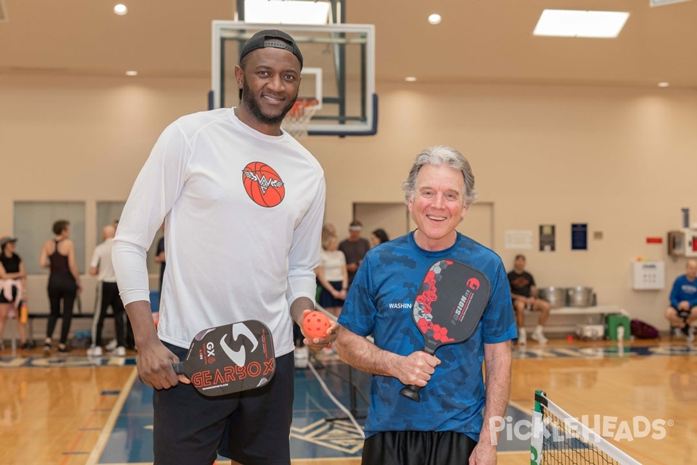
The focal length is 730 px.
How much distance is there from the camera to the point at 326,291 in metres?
11.9

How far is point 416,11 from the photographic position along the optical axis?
40.4 ft

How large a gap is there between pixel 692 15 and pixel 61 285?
38.8 feet

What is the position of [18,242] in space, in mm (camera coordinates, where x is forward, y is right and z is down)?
(13953, -6299, 183)

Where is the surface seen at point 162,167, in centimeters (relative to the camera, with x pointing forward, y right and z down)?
(233, -59, -21)

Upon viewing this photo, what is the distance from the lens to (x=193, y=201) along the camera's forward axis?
2.37 metres

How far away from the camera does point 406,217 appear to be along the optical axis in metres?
15.1

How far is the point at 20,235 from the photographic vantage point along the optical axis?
14.0 m

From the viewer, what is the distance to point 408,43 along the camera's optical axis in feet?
43.2

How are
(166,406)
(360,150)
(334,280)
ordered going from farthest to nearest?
(360,150) → (334,280) → (166,406)

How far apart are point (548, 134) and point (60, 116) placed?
31.9 ft

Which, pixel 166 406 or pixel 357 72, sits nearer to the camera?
pixel 166 406

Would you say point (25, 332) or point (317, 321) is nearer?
point (317, 321)

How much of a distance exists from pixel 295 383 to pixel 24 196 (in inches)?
296

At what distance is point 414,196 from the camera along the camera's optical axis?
103 inches

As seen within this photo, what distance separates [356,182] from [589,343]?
5508mm

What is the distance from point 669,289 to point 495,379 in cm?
1438

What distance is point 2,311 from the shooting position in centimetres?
1250

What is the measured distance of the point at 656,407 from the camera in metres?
8.06

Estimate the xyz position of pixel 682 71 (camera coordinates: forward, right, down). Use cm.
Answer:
(1455, 664, -319)

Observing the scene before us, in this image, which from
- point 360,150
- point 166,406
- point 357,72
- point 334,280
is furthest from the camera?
point 360,150

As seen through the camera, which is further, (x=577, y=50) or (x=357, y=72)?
(x=577, y=50)

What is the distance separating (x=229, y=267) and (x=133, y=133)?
1244 centimetres
